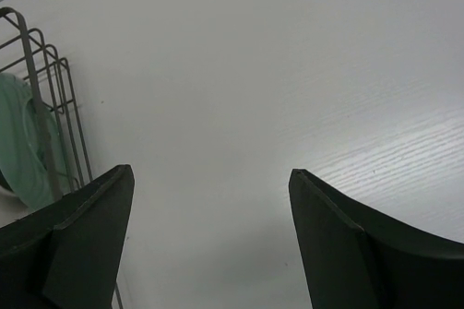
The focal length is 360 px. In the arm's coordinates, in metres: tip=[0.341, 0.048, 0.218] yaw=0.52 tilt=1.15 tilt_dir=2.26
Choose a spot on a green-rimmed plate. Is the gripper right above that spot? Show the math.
Green-rimmed plate: at (10, 115)
Going straight down, the gripper lands at: (291, 204)
Offset right in the picture ≈ -0.234 m
Offset up in the picture ≈ 0.079 m
Picture right, in the arm's axes = (cos(yaw), sin(yaw)) = (cos(0.52), sin(0.52)) = (0.868, 0.497)
Picture up, in the arm's axes = (-sin(yaw), cos(yaw)) = (-0.497, 0.868)
Move = offset right · picture right + offset up · picture up = -0.234 · (0.868, 0.497) + 0.079 · (-0.497, 0.868) = (-0.242, -0.048) m
Goal = tip + move = (0.341, 0.048) + (-0.242, -0.048) = (0.099, 0.000) m
Length of the move = √((-0.242)² + (-0.048)²) = 0.247 m
Lined up (within 0.02 m)? 0.247 ≥ 0.02, so no
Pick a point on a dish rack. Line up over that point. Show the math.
Dish rack: at (57, 93)
Going straight down, the gripper lands at: (291, 204)
Offset right in the picture ≈ -0.289 m
Offset up in the picture ≈ 0.146 m
Picture right, in the arm's axes = (cos(yaw), sin(yaw)) = (cos(0.52), sin(0.52)) = (0.868, 0.497)
Picture up, in the arm's axes = (-sin(yaw), cos(yaw)) = (-0.497, 0.868)
Move = offset right · picture right + offset up · picture up = -0.289 · (0.868, 0.497) + 0.146 · (-0.497, 0.868) = (-0.323, -0.017) m
Goal = tip + move = (0.341, 0.048) + (-0.323, -0.017) = (0.018, 0.031) m
Length of the move = √((-0.323)² + (-0.017)²) = 0.323 m
Lined up before moving (within 0.02 m)? 0.323 ≥ 0.02, so no
